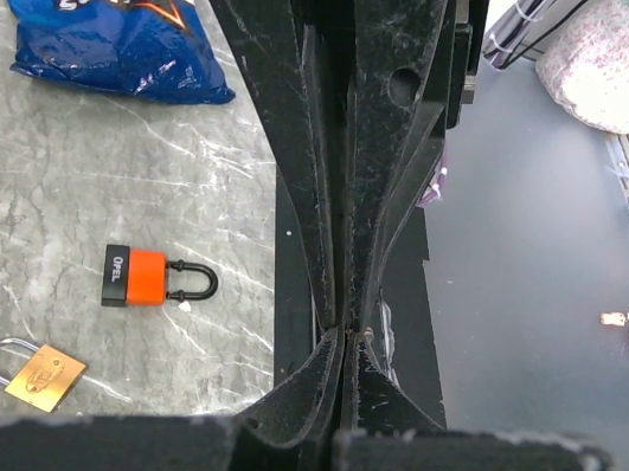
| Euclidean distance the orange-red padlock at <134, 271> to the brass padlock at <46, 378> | 0.09m. |
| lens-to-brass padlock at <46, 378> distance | 0.30m. |
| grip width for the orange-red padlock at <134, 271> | 0.04m. |
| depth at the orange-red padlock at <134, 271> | 0.34m. |
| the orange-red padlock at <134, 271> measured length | 0.08m. |
